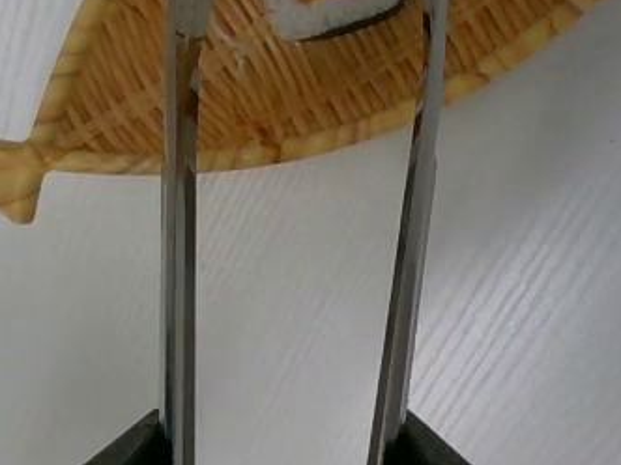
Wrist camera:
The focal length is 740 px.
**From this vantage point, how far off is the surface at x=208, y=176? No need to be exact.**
approx. 27 cm

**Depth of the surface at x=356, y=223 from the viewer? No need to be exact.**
approx. 26 cm

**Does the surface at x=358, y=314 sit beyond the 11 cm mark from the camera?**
yes

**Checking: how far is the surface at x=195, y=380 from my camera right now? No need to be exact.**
approx. 29 cm

